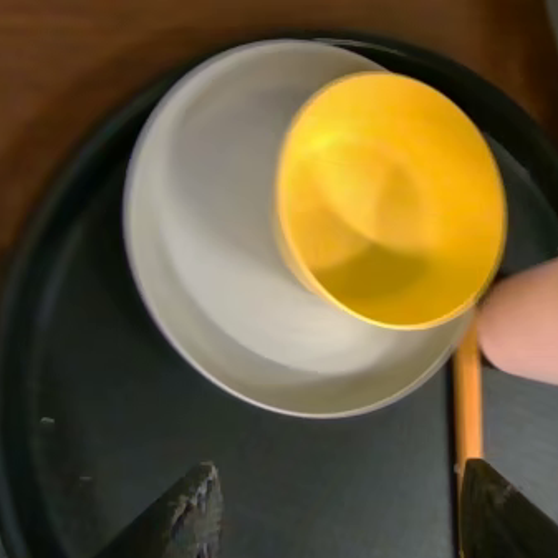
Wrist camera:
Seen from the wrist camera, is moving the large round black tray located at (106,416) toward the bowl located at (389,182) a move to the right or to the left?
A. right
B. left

A. right

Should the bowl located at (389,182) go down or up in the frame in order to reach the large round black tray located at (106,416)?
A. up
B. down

B. down

